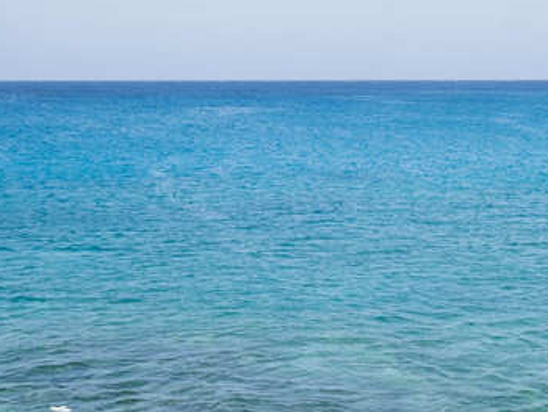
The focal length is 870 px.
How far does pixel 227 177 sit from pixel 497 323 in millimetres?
30853

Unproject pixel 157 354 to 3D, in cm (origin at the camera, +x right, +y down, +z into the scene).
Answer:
(-241, 310, 1831)

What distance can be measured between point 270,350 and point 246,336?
44.3 inches

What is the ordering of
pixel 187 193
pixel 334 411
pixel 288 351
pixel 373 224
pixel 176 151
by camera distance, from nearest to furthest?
pixel 334 411 → pixel 288 351 → pixel 373 224 → pixel 187 193 → pixel 176 151

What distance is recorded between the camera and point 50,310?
853 inches

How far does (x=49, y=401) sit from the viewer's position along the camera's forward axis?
630 inches

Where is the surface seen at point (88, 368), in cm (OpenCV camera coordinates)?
(-366, 324, 1758)

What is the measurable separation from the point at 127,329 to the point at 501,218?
62.8ft

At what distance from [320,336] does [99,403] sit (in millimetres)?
5489

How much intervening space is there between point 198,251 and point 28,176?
23319mm

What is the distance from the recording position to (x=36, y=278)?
81.9 feet

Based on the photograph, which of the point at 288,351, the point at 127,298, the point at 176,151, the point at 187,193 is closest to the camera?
the point at 288,351

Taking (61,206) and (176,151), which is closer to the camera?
(61,206)

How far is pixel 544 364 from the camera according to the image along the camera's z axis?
16998 mm

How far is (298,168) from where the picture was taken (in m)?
53.6

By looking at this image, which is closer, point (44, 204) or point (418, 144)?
point (44, 204)

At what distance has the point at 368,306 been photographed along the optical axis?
21.7 meters

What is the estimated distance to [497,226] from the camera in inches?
1286

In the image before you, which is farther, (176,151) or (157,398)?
(176,151)

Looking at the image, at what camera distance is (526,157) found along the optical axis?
2343 inches

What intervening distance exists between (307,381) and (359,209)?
69.4 ft

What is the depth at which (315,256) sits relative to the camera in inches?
1092

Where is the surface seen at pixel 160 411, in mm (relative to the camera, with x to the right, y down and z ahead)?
(-1982, 3595, 15357)
